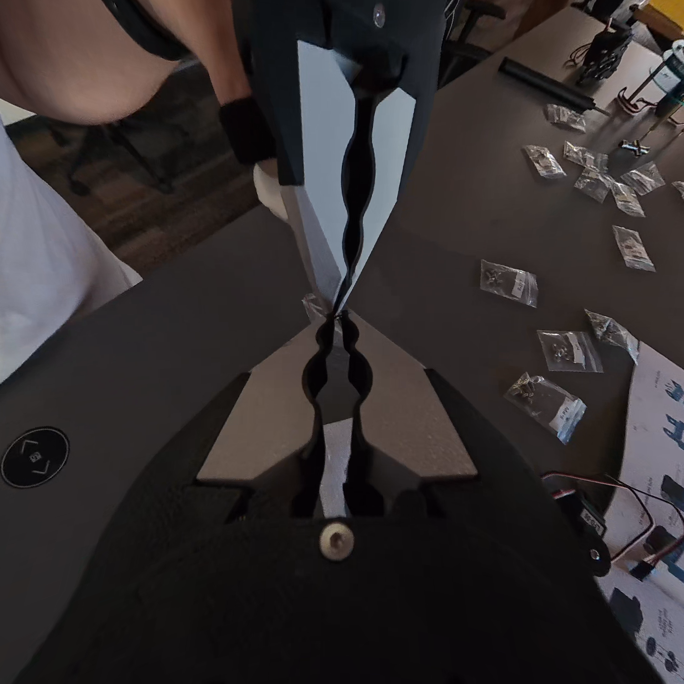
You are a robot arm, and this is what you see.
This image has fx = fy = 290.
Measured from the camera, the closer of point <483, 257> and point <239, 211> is point <483, 257>.
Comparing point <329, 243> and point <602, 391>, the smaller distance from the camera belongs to point <329, 243>.
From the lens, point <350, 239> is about 6 in away.
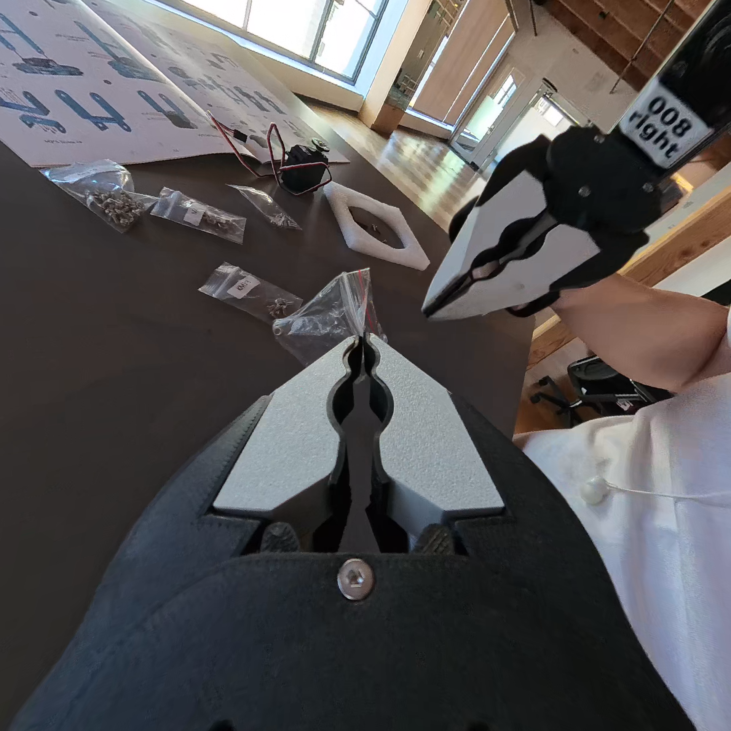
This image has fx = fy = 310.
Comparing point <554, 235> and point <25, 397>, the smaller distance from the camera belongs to point <25, 397>.
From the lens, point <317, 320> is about 6 in away.
